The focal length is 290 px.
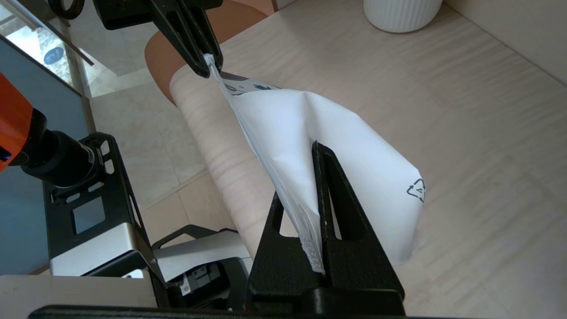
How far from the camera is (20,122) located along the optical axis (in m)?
0.41

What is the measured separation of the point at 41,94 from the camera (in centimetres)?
125.4

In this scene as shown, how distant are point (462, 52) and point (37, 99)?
156.0 cm

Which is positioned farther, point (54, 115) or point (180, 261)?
point (54, 115)

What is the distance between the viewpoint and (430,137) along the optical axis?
0.29 metres

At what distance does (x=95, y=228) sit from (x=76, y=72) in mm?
1635

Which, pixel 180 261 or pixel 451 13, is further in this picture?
pixel 180 261

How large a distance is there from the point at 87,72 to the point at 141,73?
41.8cm

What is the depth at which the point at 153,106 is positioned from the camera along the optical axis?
1.48 metres

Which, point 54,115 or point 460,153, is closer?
point 460,153

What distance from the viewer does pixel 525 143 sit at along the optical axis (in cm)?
26.9

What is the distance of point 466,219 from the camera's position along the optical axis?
0.24m

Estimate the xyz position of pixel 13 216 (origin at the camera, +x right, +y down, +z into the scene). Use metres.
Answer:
(-0.850, 0.176, 0.886)

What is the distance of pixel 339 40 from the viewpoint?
1.213 ft

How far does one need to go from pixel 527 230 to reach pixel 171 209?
3.897ft

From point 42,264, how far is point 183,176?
0.64 m

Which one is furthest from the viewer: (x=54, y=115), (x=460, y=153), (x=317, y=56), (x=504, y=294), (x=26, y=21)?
(x=26, y=21)

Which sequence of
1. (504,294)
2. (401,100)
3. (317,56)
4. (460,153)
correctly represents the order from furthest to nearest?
(317,56)
(401,100)
(460,153)
(504,294)

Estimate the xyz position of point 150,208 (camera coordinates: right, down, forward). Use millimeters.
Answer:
(-580, 207, 1221)

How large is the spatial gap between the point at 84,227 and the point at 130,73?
4.520 ft

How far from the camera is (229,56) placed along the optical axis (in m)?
0.40

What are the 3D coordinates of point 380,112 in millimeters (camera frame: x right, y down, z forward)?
(105, -53, 314)

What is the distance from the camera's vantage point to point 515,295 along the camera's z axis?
0.21 meters
